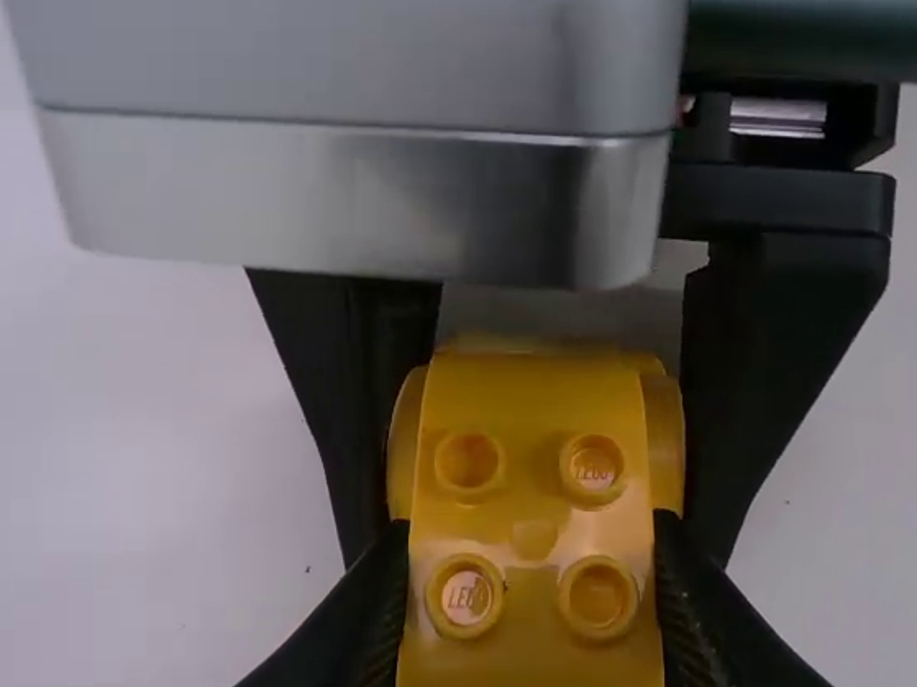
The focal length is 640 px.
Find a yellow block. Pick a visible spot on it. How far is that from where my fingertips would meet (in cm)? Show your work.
Where the fingertips would meet: pixel (530, 553), depth ≈ 9.5 cm
Yellow block: pixel (533, 461), depth ≈ 8.6 cm
Ahead = object depth − fingertip depth = 8.6 − 9.5 = -0.9 cm
Right of the fingertips ≈ 0.0 cm
Down from the fingertips ≈ -1.6 cm
Total distance = √(ahead² + right² + down²) = √((-0.9)² + 0.0² + (-1.6)²) = 1.8 cm
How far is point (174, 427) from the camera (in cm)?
15.4
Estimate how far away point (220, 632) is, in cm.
13.3
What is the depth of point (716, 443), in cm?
9.9
